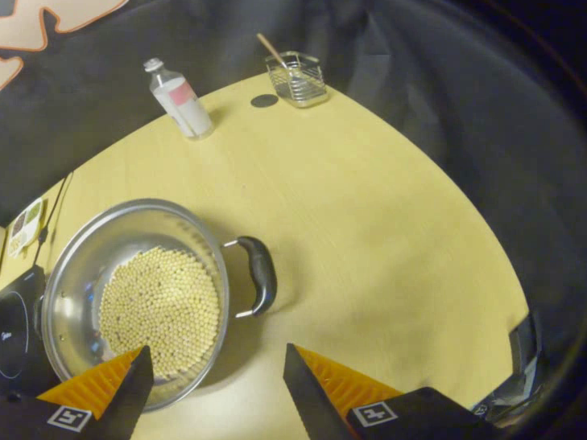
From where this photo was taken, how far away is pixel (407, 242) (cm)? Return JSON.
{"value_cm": 28.5}
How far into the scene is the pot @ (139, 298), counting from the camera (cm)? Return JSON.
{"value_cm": 27.4}
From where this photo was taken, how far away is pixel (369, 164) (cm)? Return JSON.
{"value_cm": 35.0}
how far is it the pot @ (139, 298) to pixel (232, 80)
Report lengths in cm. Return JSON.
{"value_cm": 56.3}
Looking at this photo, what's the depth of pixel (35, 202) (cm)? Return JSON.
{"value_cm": 42.0}
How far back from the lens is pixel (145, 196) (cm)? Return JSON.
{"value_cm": 37.3}
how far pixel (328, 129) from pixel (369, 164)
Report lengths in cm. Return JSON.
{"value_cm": 10.3}
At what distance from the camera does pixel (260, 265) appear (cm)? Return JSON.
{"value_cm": 21.0}
